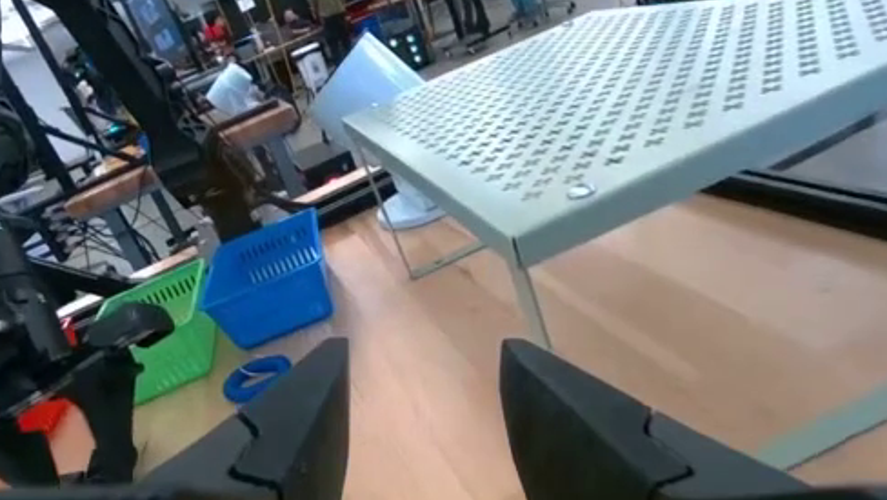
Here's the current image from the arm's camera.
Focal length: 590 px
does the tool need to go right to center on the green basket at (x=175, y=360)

no

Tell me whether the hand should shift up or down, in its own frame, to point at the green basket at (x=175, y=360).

down

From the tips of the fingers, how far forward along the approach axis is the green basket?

33.7 cm

